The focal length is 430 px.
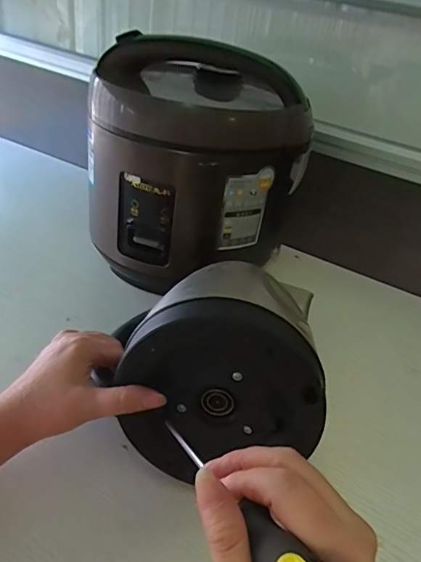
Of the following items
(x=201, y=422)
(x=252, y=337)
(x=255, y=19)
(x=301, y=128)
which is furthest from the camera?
(x=255, y=19)

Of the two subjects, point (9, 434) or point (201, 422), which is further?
point (201, 422)

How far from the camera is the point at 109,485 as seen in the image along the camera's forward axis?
1.121ft

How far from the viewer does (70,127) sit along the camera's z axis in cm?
103.5

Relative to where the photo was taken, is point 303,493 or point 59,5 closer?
point 303,493

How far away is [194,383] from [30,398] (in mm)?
115

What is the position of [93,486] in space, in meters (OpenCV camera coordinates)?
(-0.092, 0.161, 0.339)

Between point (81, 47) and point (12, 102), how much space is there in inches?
18.35

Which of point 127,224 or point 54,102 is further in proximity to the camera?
point 54,102

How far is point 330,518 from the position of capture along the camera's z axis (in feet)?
0.615

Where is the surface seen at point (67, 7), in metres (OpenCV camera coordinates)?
(-0.367, -0.699, 1.108)

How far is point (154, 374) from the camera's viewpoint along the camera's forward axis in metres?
0.305

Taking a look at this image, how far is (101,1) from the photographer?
4.063 feet

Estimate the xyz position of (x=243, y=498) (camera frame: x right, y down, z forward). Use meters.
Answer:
(0.016, 0.104, 0.207)

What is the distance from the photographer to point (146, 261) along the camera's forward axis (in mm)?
507

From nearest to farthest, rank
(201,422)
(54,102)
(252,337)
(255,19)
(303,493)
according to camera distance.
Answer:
(303,493), (252,337), (201,422), (54,102), (255,19)

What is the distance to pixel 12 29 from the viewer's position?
938 mm

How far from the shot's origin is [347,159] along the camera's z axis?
62.1 centimetres

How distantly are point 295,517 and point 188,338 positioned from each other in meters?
0.129

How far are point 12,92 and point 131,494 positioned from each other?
34.74 inches

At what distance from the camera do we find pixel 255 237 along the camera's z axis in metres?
0.519

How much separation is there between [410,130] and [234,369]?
133.8 cm

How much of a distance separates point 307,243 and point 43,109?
2.245 feet
